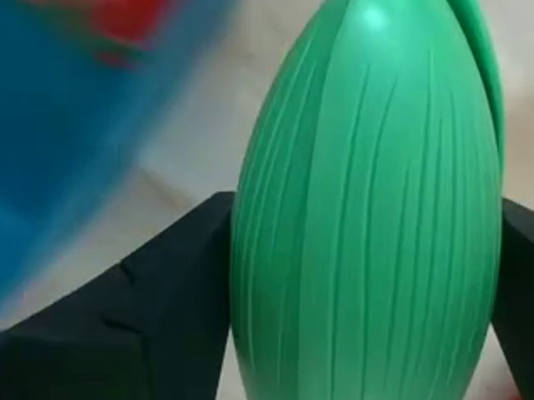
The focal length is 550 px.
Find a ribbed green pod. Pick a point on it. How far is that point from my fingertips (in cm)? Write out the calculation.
Where the fingertips would meet: pixel (369, 216), depth ≈ 10.9 cm
Ribbed green pod: pixel (370, 231), depth ≈ 8.7 cm
Ahead = object depth − fingertip depth = 8.7 − 10.9 = -2.2 cm
Right of the fingertips ≈ -0.2 cm
Down from the fingertips ≈ -0.1 cm
Distance = √(ahead² + right² + down²) = √((-2.2)² + (-0.2)² + (-0.1)²) = 2.2 cm
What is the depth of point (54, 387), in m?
0.043
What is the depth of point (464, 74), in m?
0.094
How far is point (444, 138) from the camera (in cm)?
9.0
